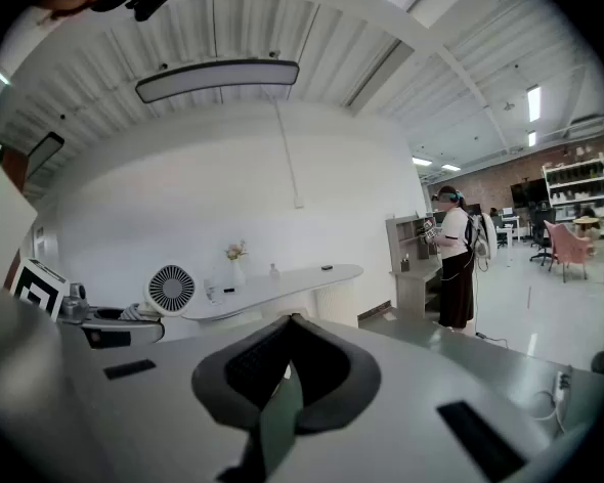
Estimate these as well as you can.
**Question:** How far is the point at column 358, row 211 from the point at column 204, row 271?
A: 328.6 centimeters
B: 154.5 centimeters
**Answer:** B

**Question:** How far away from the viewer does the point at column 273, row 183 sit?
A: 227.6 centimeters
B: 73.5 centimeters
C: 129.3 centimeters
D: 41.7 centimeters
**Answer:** C

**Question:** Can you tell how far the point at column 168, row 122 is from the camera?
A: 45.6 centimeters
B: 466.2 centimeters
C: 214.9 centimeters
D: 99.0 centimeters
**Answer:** D

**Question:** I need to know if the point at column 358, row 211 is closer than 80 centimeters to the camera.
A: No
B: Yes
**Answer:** A

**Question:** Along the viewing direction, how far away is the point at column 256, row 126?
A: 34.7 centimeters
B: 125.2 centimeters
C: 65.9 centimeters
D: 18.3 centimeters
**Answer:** B

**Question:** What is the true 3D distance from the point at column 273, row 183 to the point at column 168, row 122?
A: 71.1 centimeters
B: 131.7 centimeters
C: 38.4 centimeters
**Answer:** B

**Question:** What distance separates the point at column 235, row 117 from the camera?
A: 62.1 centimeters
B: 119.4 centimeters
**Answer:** B

